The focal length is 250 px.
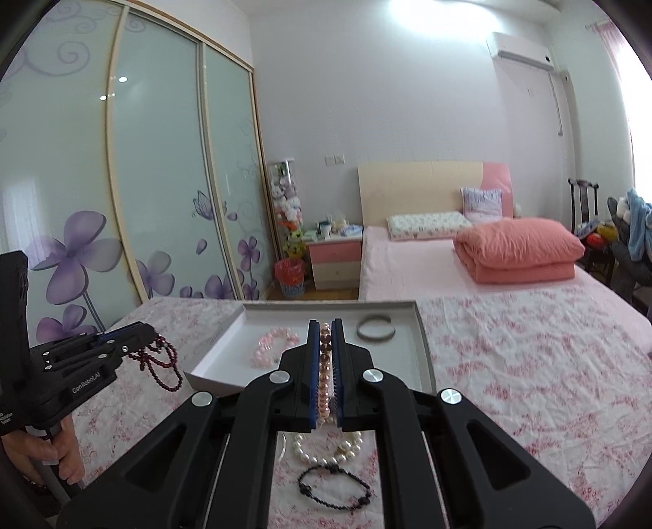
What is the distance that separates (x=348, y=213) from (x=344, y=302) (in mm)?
1941

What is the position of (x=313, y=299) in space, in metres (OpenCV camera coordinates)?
(-0.096, 0.294, 2.071)

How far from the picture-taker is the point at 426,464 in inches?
1.54

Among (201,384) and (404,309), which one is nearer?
(201,384)

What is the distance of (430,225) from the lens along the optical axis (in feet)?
5.790

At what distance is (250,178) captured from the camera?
200.9 centimetres

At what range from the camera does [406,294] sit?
3.591ft

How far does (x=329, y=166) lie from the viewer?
85.52 inches

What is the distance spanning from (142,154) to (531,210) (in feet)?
10.393

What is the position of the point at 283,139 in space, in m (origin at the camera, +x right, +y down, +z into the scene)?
(-0.394, -1.179, 2.146)

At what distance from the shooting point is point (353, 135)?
203.4 centimetres

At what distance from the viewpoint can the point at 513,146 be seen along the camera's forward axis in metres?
1.729

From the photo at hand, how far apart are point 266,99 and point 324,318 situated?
239.7cm

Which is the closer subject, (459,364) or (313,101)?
(459,364)

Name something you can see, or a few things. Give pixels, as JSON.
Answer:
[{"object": "limp pink pearl strand", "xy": [325, 374]}]

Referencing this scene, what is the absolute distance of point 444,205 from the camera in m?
2.013

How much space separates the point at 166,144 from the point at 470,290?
1.738 meters

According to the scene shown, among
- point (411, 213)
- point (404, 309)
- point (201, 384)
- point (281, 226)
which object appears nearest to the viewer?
point (201, 384)
